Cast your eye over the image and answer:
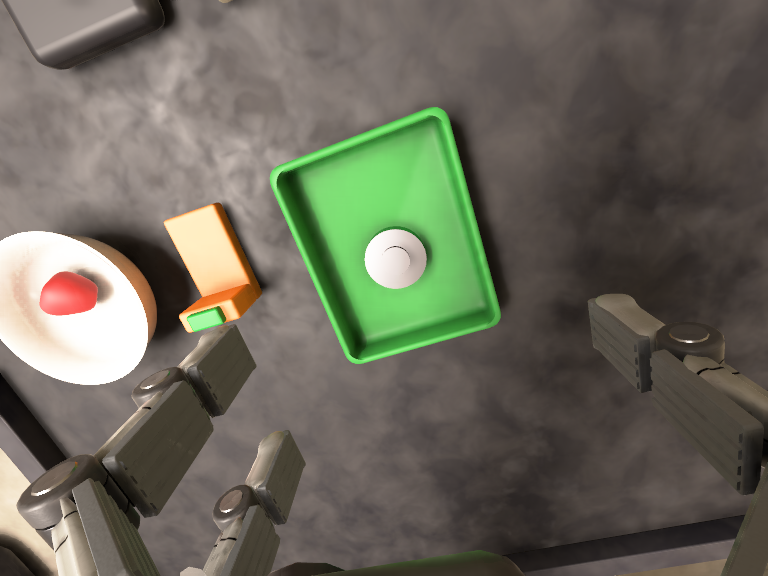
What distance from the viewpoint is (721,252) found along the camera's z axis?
12.72 inches

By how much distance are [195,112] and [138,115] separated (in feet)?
0.155

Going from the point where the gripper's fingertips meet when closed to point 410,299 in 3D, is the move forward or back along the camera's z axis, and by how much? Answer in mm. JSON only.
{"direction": "forward", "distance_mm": 194}

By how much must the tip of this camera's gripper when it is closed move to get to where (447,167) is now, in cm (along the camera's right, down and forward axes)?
(3.5, -12.5, 15.1)

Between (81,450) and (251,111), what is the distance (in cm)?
43.1

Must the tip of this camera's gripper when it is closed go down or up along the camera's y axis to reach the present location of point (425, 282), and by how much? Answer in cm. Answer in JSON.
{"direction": "up", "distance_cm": 3.5}

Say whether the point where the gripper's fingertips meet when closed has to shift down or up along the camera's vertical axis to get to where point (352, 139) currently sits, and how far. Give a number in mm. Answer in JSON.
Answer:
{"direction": "up", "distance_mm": 137}

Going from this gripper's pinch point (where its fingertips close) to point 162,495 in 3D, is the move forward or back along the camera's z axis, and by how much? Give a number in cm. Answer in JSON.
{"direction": "back", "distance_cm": 5.5}

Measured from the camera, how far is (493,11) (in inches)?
10.61

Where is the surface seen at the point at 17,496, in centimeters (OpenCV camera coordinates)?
(-98.5, 56.1, 101.8)

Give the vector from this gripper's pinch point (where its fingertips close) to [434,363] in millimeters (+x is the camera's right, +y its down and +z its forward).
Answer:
(35, 45, 224)

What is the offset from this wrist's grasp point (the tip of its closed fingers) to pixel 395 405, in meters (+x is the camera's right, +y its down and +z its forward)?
(-0.003, 0.093, 0.244)

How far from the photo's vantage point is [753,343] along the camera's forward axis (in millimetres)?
352

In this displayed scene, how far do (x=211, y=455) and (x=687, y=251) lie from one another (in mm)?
518

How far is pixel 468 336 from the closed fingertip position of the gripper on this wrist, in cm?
22.2

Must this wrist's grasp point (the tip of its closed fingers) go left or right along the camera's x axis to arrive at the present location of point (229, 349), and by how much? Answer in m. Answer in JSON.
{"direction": "left", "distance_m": 0.072}

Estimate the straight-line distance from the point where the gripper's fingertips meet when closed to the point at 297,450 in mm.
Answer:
70

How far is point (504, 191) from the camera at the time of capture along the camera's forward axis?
0.313 metres

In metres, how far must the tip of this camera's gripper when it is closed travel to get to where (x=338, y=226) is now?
0.199

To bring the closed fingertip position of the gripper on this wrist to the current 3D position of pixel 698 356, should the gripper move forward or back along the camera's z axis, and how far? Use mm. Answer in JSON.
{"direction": "back", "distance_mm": 52}
